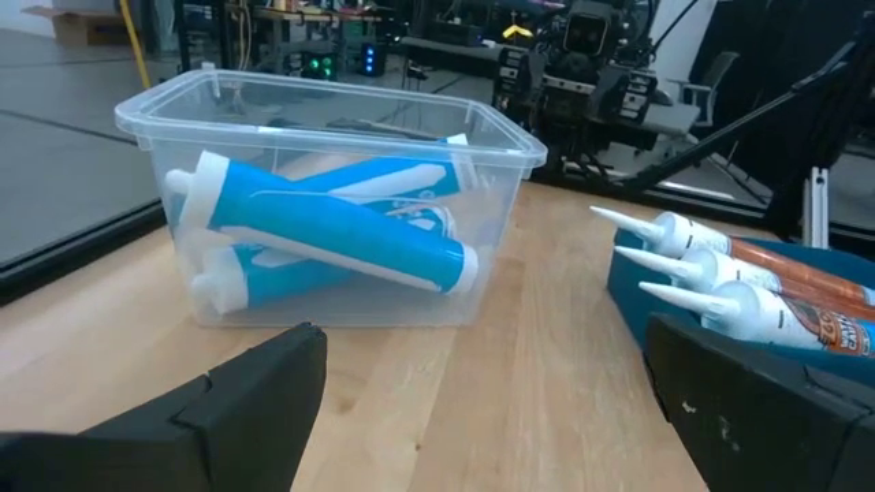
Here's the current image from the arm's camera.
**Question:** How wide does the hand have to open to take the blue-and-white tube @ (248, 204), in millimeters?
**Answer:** 42

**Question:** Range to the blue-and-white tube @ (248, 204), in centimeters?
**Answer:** 26

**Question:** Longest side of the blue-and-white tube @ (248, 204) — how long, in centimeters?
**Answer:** 20

